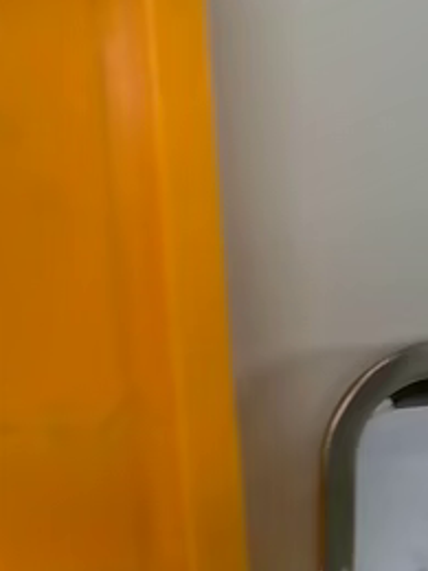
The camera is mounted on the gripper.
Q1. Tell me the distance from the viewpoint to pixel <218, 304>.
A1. 23.0 cm

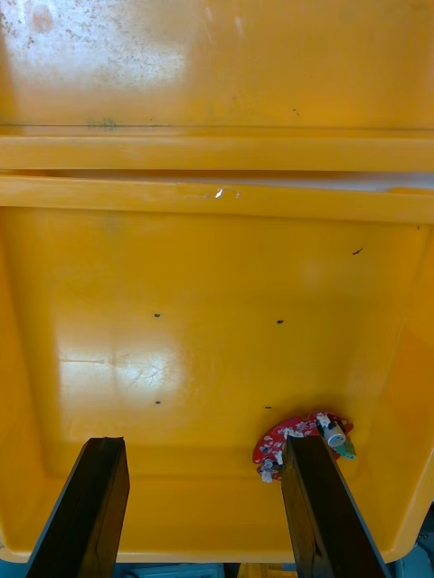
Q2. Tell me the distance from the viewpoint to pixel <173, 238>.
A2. 24.8 cm

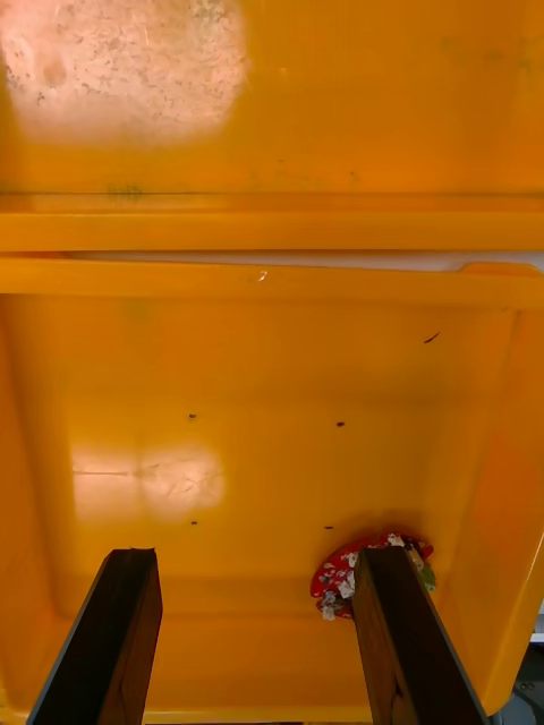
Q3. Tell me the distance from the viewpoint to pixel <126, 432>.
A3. 28.4 cm

